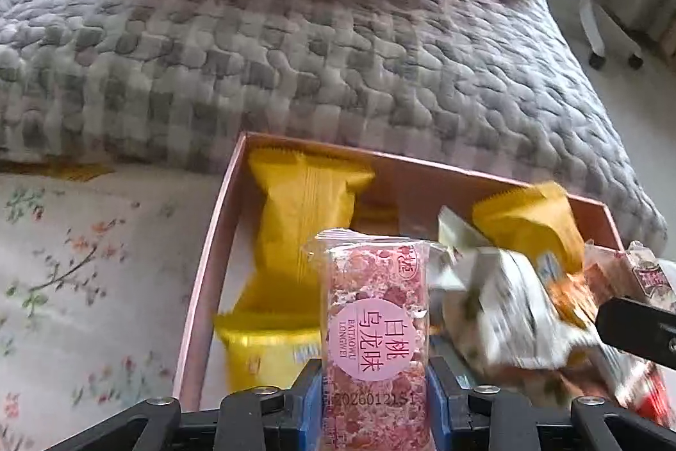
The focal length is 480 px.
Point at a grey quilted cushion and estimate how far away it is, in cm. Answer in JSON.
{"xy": [138, 56], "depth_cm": 25.5}
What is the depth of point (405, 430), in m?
0.134
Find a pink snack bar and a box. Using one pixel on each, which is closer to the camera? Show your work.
Pink snack bar: pixel (373, 278), depth ≈ 14.8 cm
Box: pixel (419, 189), depth ≈ 30.3 cm
Comparison: 14.8 < 30.3
Closer: pink snack bar
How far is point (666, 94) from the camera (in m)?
1.569
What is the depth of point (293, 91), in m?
0.284
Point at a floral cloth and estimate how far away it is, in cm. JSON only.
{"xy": [27, 314], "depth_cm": 20.8}
